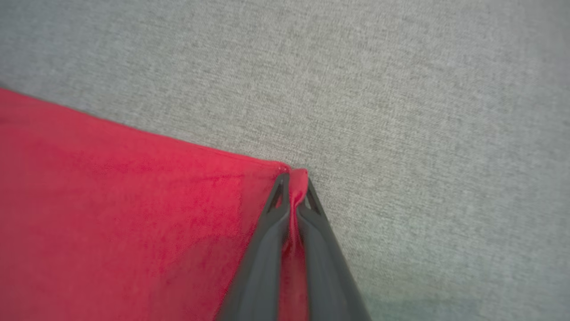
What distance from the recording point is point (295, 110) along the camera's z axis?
0.104 meters

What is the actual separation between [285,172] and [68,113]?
0.109m

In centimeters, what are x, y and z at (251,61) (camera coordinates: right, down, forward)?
(-1.6, -4.9, 10.9)

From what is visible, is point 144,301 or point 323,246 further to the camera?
point 144,301

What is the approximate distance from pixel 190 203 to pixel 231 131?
0.037m

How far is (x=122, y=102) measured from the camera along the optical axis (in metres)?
0.105

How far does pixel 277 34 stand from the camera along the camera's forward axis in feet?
0.365

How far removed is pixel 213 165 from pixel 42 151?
0.083 meters

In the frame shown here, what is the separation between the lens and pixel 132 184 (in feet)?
0.317

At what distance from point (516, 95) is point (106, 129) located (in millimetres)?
204

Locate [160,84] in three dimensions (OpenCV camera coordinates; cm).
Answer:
(-6.1, -3.7, 10.7)

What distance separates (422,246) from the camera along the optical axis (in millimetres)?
96

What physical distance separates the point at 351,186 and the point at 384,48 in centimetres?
7.3

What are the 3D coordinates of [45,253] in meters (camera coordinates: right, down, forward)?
(-0.107, 0.041, 0.092)

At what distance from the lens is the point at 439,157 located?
0.101m

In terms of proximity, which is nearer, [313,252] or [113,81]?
[313,252]

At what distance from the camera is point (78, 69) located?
4.27 inches

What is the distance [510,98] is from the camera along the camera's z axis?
4.17 inches

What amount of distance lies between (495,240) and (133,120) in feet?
0.587

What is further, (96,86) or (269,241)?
(96,86)

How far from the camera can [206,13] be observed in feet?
0.371
